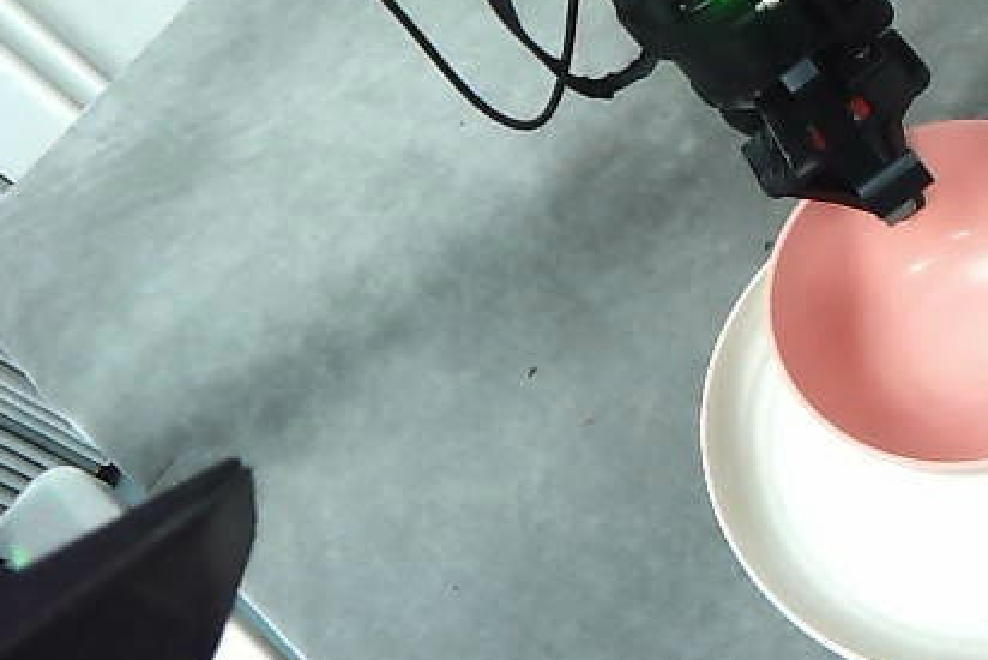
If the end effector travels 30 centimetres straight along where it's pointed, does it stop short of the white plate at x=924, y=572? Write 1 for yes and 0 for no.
0
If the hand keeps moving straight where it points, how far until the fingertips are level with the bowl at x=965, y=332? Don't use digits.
twenty-five centimetres
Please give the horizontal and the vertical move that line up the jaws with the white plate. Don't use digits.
right nine centimetres, down seventeen centimetres
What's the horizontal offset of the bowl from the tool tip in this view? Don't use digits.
right eleven centimetres
